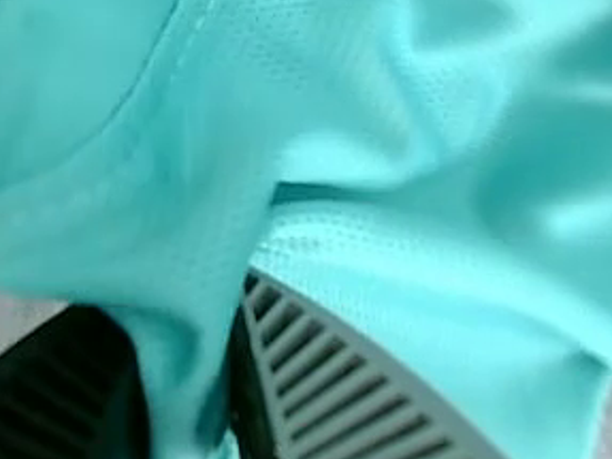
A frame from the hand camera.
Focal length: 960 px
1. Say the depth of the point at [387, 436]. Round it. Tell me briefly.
Roughly 0.09 metres.
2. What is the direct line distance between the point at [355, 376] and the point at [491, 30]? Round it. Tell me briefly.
Close to 0.06 metres.
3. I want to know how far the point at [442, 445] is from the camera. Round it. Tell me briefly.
Close to 0.09 metres.
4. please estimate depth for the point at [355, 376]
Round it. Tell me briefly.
The camera is 0.10 metres from the point at [355, 376].
